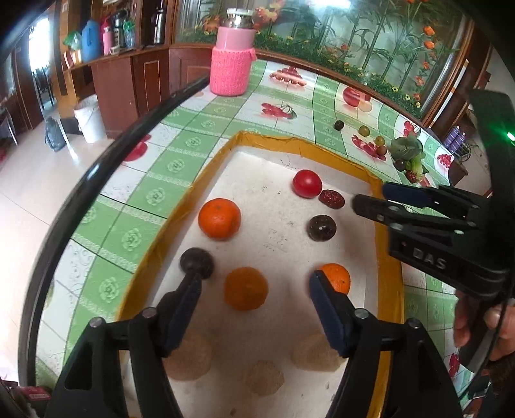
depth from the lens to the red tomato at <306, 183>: 19.5 cm
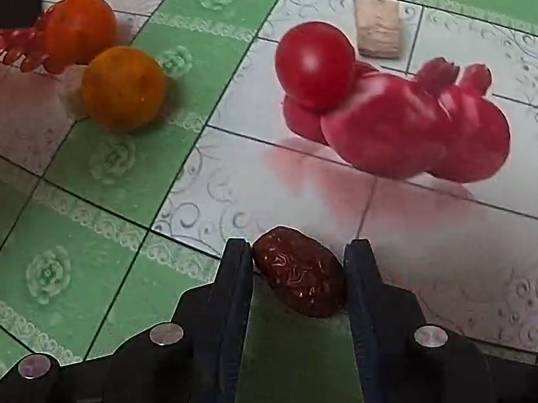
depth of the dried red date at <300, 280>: 11.3 cm
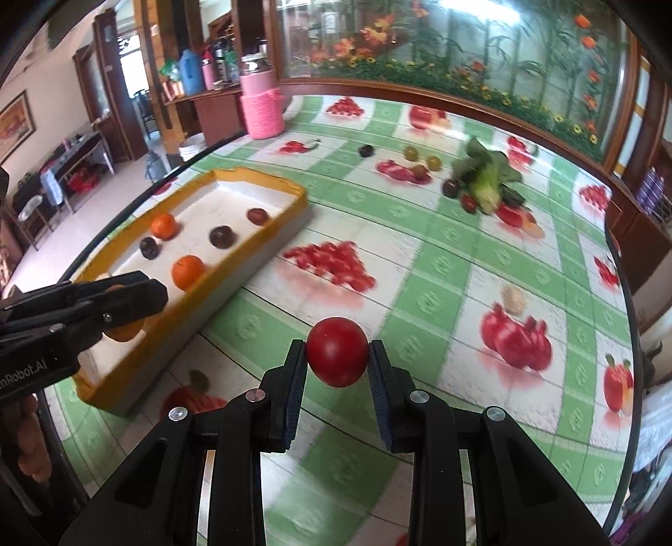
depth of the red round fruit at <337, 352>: 10.5 cm
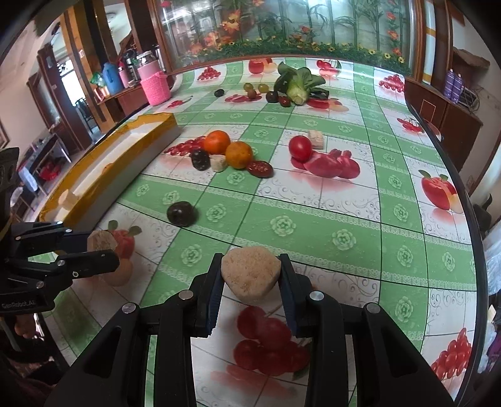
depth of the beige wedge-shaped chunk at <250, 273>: 9.3 cm
